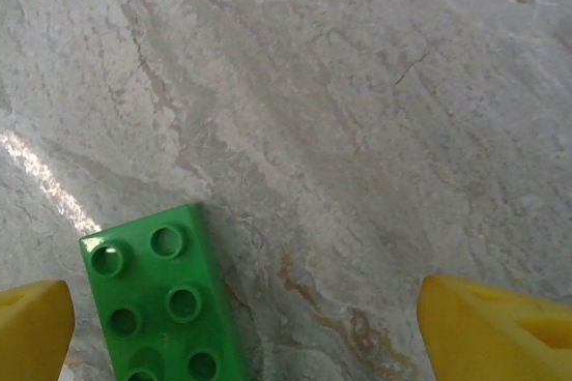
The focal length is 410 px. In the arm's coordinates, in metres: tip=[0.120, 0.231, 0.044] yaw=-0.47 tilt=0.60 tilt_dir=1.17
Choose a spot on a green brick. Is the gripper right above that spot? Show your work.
Green brick: pixel (169, 312)
Going straight down, the gripper lands at: (250, 276)
Gap right in the picture ≈ -0.019 m
Gap up in the picture ≈ -0.004 m
Picture right, in the arm's axes = (cos(yaw), sin(yaw)) = (cos(-0.47), sin(-0.47)) = (0.892, -0.453)
Picture up, in the arm's axes = (-sin(yaw), cos(yaw)) = (0.453, 0.892)
Move = gap right × picture right + gap up × picture up = -0.019 × (0.892, -0.453) + (-0.004) × (0.453, 0.892) = (-0.019, 0.005) m
Target = tip + move = (0.120, 0.231) + (-0.019, 0.005) = (0.101, 0.236) m
Distance to move = √((-0.019)² + 0.005²) = 0.01965 m
Lined up (within 0.02 m)? 0.01965 < 0.02, so yes
